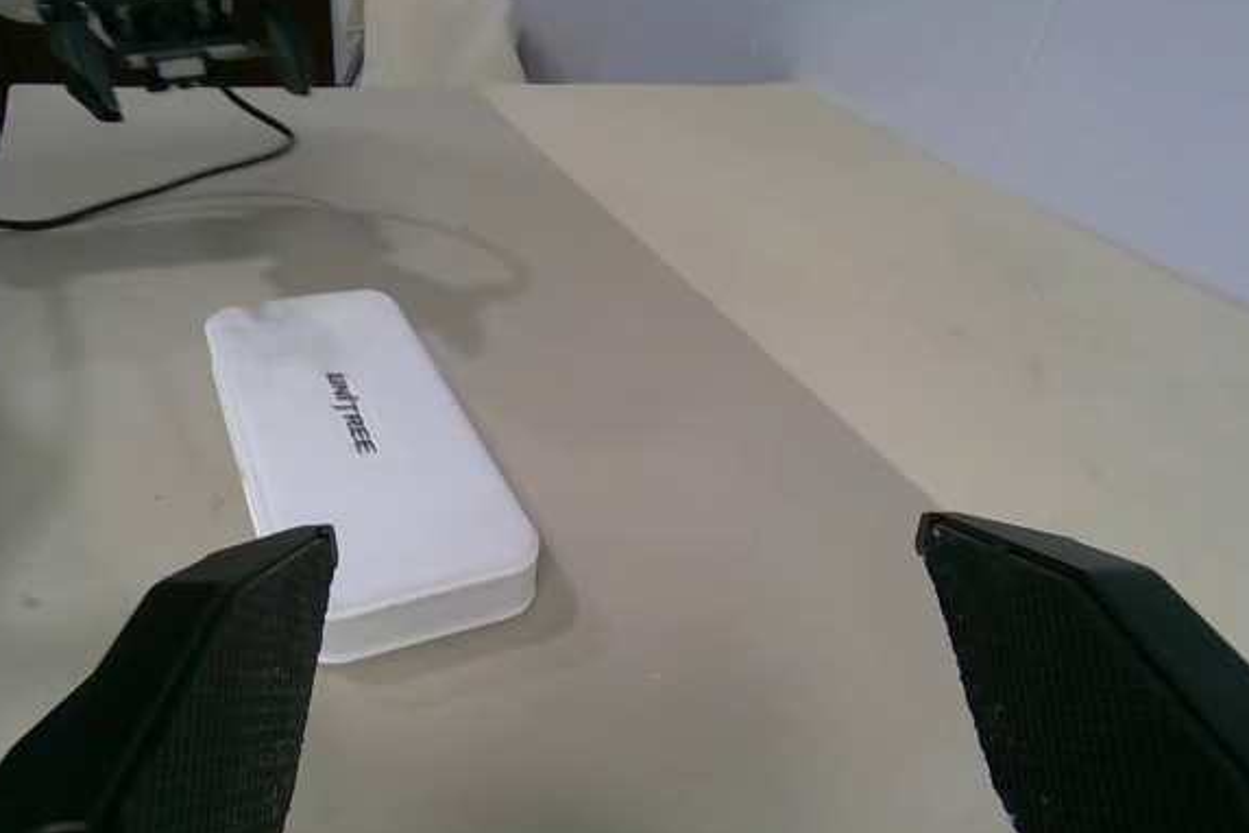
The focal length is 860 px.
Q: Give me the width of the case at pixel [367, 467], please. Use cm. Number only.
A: 8.5
